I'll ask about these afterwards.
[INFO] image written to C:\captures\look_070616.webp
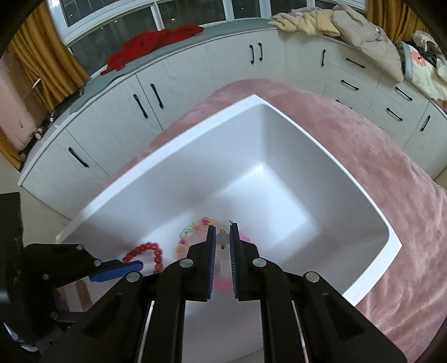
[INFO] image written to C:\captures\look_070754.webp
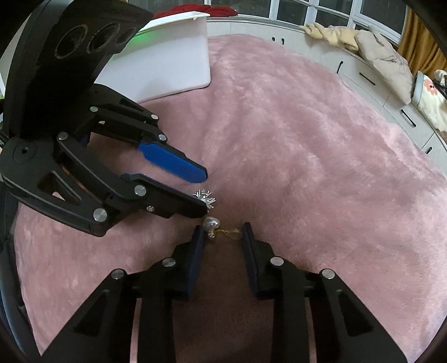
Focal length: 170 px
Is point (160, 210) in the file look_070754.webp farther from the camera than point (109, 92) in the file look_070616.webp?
no

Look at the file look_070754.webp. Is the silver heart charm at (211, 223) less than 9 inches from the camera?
yes

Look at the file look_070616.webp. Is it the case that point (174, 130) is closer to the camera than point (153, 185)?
no

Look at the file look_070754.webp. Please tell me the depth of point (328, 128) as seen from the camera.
5.6 inches

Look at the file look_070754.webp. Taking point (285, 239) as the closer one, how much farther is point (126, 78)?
1.8 inches

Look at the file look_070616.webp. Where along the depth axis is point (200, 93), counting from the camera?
31.0 inches

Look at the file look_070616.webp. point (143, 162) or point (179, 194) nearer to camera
point (143, 162)

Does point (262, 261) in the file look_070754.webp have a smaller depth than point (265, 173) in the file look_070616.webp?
yes

